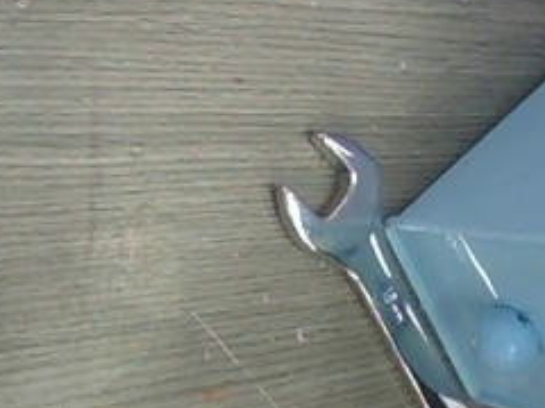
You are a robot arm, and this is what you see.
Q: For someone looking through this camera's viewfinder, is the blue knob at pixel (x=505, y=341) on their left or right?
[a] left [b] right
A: b
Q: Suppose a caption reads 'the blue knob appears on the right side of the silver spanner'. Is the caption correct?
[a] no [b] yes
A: b
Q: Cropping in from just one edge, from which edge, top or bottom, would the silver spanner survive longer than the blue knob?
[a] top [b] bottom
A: b
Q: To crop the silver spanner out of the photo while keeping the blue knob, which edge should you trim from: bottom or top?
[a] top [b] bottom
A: a
